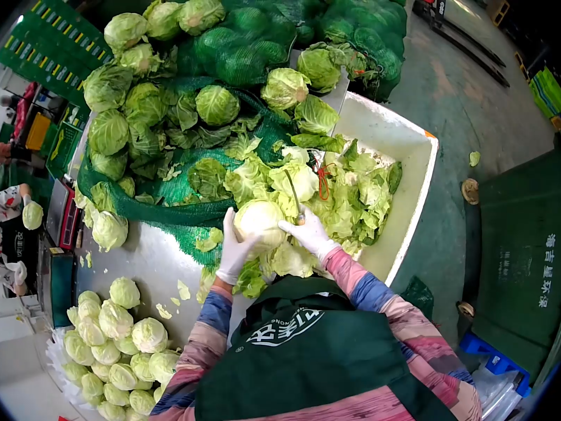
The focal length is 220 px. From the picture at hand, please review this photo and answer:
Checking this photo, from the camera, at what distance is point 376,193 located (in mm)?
826

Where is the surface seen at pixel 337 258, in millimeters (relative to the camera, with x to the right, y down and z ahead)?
(117, 96, 420)

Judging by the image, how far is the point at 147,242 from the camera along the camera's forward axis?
636mm

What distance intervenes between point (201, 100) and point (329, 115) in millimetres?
385

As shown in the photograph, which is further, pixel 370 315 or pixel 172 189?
pixel 172 189

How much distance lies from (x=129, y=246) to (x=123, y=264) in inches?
3.26

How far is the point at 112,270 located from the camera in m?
0.651

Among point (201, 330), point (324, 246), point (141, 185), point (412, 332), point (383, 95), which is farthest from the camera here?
point (383, 95)

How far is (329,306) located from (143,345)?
1.865 ft

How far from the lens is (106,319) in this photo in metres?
0.429

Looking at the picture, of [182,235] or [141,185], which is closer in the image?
[182,235]

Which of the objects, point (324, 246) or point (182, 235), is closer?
point (324, 246)

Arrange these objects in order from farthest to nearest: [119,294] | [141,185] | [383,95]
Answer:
[383,95], [141,185], [119,294]

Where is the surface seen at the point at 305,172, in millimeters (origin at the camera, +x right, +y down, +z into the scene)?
(68, -103, 572)

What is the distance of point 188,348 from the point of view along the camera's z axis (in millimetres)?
313

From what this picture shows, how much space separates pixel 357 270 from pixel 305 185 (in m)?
0.269

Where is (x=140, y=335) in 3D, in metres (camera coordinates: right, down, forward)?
(-0.426, 0.386, 0.476)

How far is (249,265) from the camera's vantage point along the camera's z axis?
0.579 meters

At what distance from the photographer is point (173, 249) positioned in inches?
24.35

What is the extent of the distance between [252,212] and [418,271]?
4.416 ft

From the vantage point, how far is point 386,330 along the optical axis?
0.228m

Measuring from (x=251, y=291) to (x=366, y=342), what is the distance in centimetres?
41.5

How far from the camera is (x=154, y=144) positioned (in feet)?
1.721
